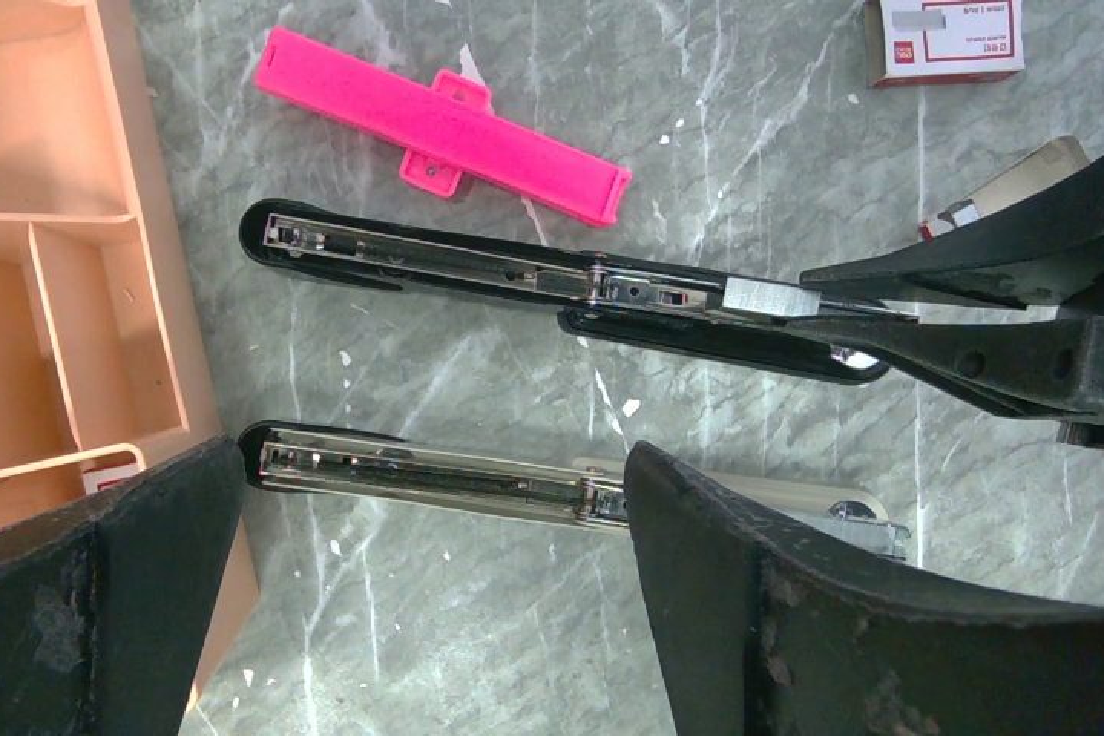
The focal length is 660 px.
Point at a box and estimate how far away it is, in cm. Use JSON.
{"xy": [940, 42], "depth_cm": 29.6}
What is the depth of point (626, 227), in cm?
29.7
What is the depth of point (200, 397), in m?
0.265
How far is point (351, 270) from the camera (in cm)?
26.6
